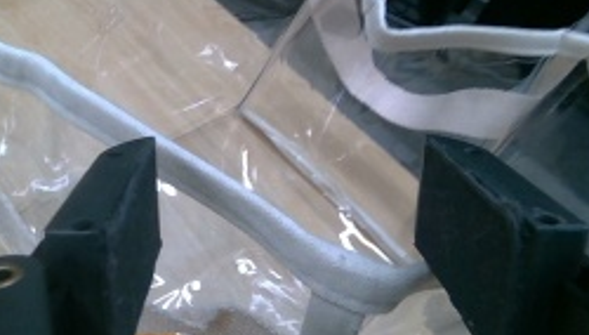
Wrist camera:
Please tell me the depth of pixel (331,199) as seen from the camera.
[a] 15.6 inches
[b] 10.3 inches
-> a
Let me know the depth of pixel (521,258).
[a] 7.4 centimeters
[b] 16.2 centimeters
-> a
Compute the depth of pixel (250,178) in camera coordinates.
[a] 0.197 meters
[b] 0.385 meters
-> b
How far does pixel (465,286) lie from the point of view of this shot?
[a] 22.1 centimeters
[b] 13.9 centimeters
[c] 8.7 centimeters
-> c
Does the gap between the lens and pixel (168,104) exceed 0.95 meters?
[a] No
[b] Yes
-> a
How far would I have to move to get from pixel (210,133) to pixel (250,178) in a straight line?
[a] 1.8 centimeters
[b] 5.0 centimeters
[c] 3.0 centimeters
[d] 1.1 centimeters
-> b
